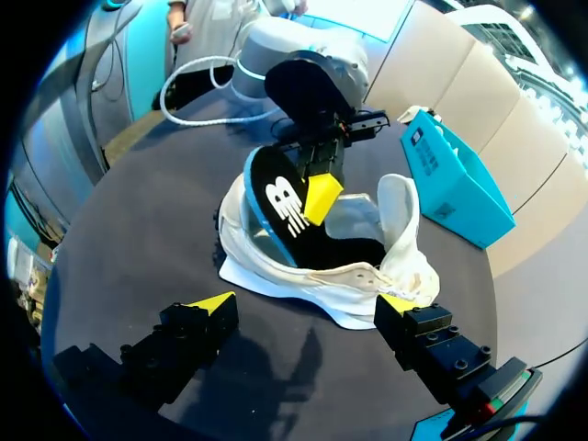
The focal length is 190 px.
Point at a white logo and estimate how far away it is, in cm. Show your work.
Location: (282, 197)
Edge pixels: (275, 184), (302, 229)
Size in the image = √((302 - 275)² + (229 - 184)²) = 52 px
Actual size ≈ 3.9 cm
Distance = focal length × actual size / size in the image = 190 × 3.9 / 52 = 14.2 cm
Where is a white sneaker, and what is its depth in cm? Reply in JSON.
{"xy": [347, 287], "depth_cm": 14.8}
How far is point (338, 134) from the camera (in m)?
0.172
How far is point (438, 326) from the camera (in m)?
0.064
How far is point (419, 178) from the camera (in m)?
0.412
